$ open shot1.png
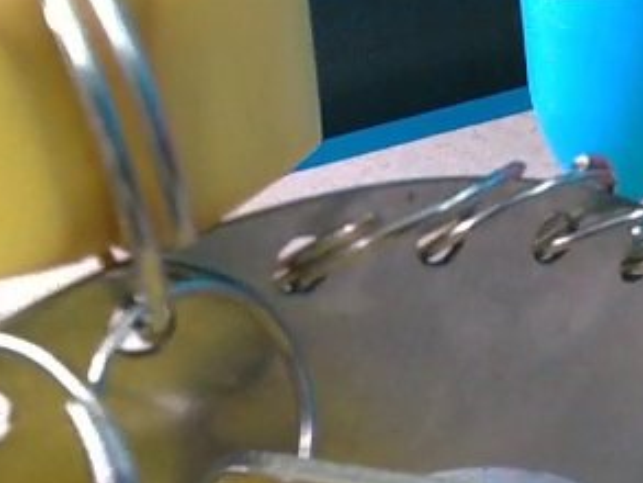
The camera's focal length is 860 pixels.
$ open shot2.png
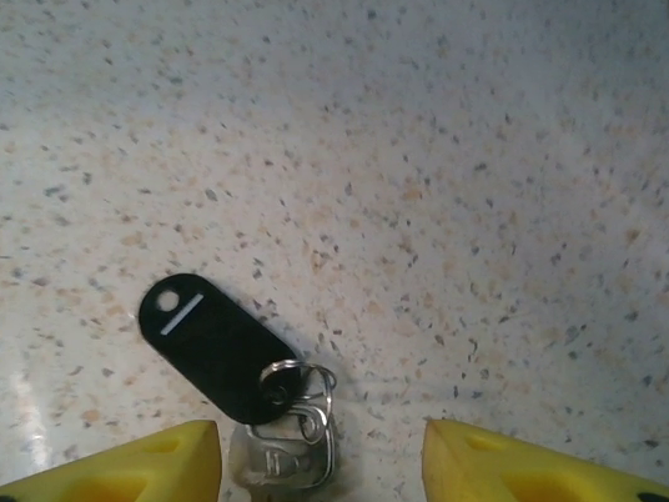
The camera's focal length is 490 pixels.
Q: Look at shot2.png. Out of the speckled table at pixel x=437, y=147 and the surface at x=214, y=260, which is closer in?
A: That's the surface at x=214, y=260.
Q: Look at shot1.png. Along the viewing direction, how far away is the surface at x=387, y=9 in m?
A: The camera is 0.709 metres from the surface at x=387, y=9.
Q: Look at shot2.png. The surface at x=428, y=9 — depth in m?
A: 0.183 metres from the camera.
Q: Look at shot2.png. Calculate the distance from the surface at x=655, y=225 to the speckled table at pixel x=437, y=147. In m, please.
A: My estimate is 0.068 metres.
